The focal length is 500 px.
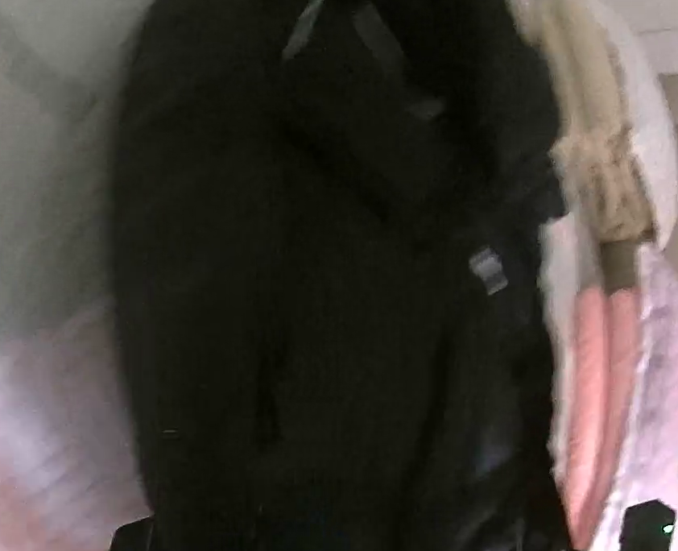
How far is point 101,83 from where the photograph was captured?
0.651ft

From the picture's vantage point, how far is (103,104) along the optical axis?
0.20m

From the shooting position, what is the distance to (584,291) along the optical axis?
0.98 meters

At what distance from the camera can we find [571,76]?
1191 mm

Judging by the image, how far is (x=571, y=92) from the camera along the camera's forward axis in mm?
1176

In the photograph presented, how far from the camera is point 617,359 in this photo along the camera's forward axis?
0.88 metres

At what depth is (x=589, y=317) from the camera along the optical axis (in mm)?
925

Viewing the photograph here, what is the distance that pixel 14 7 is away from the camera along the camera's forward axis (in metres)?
0.17

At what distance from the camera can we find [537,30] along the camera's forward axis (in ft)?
4.18
